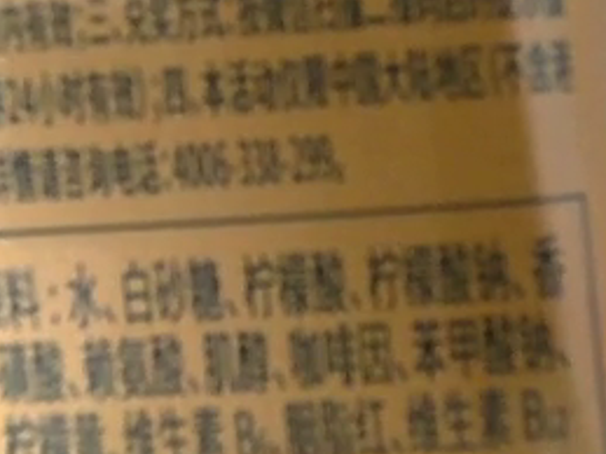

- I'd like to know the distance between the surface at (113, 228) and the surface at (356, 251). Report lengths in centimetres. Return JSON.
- {"result_cm": 1.3}
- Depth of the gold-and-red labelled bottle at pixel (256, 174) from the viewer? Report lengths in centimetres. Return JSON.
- {"result_cm": 4.9}
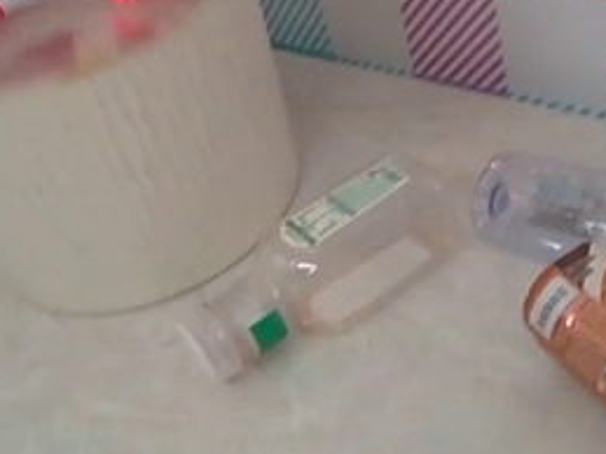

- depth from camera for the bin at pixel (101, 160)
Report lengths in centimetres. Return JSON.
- {"result_cm": 49.7}
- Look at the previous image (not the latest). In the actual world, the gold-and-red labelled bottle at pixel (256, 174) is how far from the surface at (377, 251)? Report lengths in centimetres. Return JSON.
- {"result_cm": 0.8}
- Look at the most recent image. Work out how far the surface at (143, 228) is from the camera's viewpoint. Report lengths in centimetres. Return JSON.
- {"result_cm": 53.4}
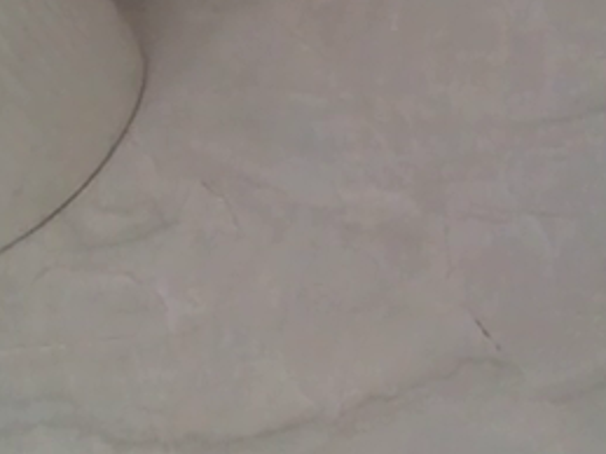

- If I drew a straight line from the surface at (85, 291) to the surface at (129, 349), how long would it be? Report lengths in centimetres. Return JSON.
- {"result_cm": 5.7}
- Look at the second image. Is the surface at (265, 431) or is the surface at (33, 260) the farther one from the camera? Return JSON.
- {"result": "surface at (33, 260)"}
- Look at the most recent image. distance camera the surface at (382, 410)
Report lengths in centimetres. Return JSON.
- {"result_cm": 36.3}
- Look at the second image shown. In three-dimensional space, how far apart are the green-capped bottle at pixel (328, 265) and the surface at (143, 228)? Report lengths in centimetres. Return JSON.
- {"result_cm": 11.7}
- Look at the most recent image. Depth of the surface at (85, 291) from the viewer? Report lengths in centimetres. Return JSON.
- {"result_cm": 48.4}
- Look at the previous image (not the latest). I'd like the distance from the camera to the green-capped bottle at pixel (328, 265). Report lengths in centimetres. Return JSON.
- {"result_cm": 48.8}
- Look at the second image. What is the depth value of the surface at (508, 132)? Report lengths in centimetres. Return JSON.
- {"result_cm": 61.4}
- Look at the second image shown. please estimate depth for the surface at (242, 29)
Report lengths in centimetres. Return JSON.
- {"result_cm": 53.2}
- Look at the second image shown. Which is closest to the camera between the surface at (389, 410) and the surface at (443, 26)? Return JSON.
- {"result": "surface at (389, 410)"}
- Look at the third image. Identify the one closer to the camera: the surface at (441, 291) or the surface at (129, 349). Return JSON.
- {"result": "surface at (441, 291)"}
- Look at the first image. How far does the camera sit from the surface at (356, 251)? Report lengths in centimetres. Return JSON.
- {"result_cm": 4.9}
